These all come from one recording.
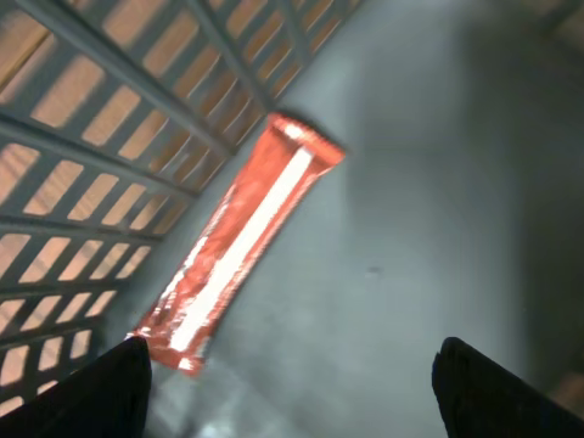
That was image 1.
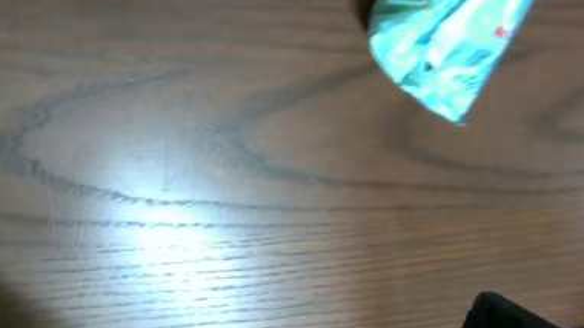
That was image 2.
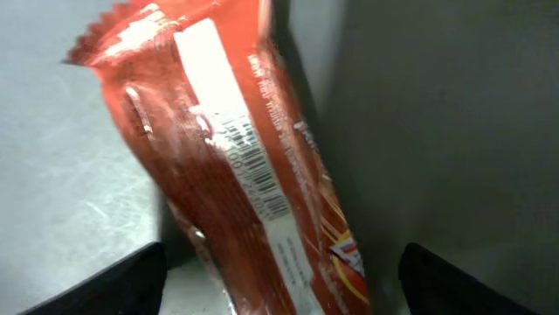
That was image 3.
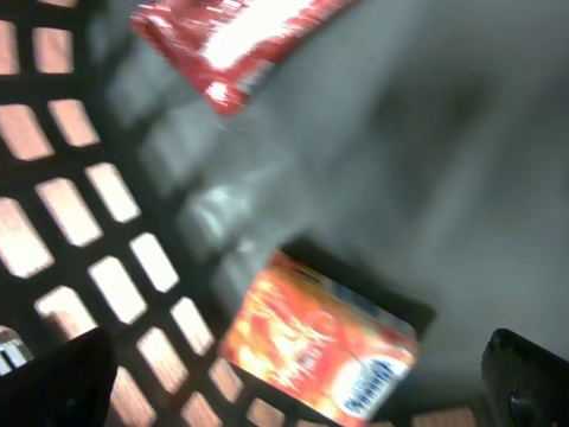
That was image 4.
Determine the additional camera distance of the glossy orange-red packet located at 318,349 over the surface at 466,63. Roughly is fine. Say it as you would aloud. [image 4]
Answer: one inch
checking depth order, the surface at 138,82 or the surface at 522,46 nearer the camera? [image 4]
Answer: the surface at 522,46
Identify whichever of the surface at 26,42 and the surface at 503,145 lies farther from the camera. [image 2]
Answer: the surface at 503,145
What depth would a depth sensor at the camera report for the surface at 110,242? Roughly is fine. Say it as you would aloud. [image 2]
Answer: ten inches
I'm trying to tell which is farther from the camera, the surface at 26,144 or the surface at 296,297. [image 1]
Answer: the surface at 296,297
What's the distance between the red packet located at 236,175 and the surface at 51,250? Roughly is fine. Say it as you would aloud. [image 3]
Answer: three inches
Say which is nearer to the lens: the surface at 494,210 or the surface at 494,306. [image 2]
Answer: the surface at 494,306
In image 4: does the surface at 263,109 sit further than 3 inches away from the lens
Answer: yes
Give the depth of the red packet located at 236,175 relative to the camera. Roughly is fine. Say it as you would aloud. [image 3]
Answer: three inches
